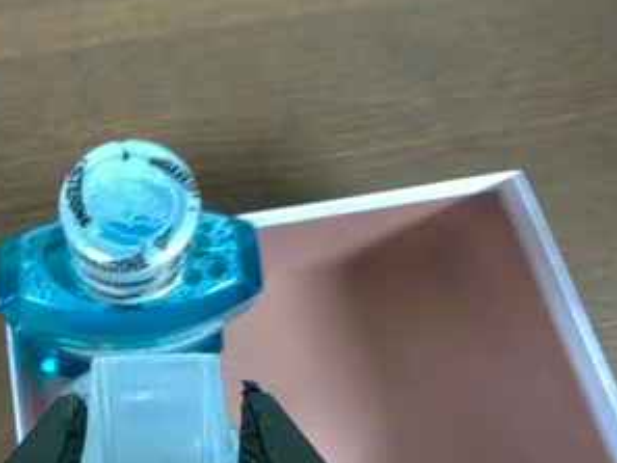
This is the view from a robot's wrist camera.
The distance separating the surface at x=445, y=133 and the teal mouthwash bottle at x=125, y=256 is roughly 27 centimeters.
Relative to the camera, the surface at x=320, y=123 sits at a depth of 37 centimeters.
Looking through the camera, the surface at x=443, y=291 is about 32 centimeters away.
